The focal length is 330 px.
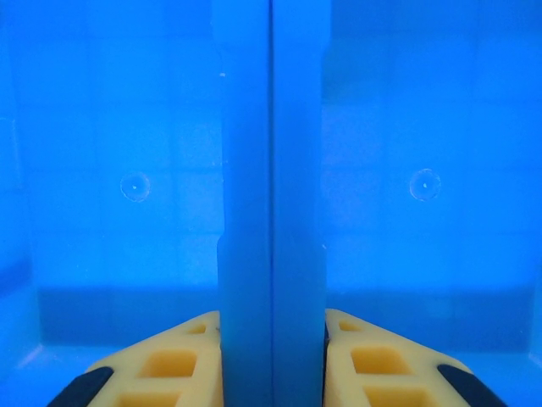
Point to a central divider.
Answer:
(271,170)

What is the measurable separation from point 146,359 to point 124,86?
13.4 centimetres

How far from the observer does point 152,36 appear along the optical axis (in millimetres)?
152

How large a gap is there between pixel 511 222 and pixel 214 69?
162 millimetres

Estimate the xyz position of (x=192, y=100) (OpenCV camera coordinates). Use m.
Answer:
(-0.035, -0.049, 0.156)

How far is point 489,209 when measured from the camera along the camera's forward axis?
16.2 cm

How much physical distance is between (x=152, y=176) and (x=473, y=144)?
155mm

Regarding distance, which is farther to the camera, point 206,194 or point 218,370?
point 206,194

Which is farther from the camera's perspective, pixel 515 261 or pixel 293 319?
pixel 515 261

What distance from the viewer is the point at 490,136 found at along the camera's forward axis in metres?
0.157

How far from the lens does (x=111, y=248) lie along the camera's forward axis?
169mm

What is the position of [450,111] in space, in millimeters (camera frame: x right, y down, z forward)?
(86, -44, 155)

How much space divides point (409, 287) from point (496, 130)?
0.283ft

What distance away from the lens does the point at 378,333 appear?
0.233ft

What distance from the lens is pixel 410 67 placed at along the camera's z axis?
0.500 feet

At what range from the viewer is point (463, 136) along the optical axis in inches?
6.19

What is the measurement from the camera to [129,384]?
56mm
